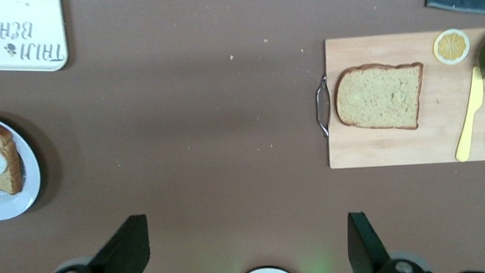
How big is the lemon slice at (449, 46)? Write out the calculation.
True size ≈ 5.9 cm
Edges: (433, 46), (469, 46)
Apparent size = 469 - 433 = 36 px
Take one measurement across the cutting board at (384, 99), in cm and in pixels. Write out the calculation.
True size ≈ 23.9 cm
Edges: (329, 102), (469, 95)
Apparent size = √((469 - 329)² + (102 - 95)²) = 140 px
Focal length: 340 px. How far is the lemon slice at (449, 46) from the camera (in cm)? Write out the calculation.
Depth = focal length × true size / apparent size = 340 × 5.9 / 36 = 55.7 cm
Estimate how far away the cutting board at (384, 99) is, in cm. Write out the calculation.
Depth = focal length × true size / apparent size = 340 × 23.9 / 140 = 58.0 cm
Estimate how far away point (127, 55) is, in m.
0.60
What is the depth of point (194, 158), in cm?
64.5
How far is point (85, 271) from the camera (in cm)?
10.6
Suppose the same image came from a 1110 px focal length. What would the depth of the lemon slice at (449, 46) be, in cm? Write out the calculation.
Depth = focal length × true size / apparent size = 1110 × 5.9 / 36 = 181.9 cm
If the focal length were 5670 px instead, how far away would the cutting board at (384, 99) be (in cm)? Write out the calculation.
Depth = focal length × true size / apparent size = 5670 × 23.9 / 140 = 968.0 cm
